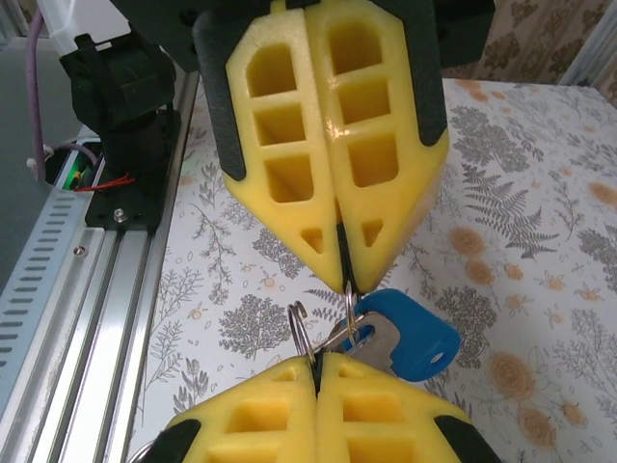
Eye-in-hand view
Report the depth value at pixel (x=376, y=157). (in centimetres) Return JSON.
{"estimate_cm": 8.4}
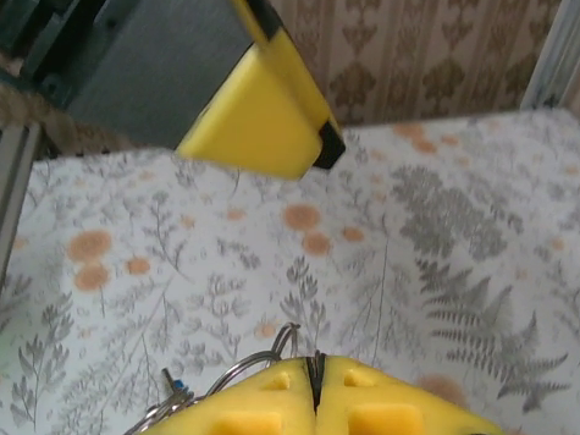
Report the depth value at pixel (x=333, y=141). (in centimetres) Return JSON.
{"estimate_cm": 20.4}
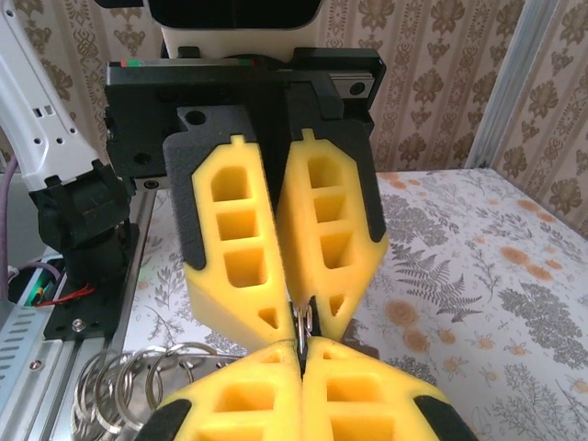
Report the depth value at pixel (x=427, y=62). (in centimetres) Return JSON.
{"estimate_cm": 71.4}
